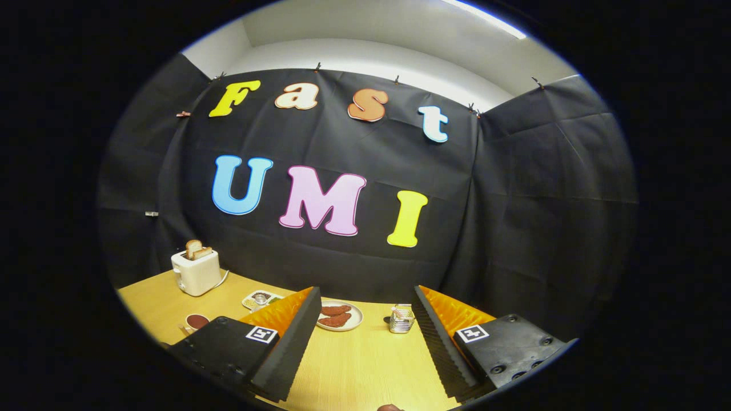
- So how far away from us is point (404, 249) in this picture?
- 87 cm
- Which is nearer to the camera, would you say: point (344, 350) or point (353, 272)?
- point (344, 350)
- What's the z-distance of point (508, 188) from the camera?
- 74 cm
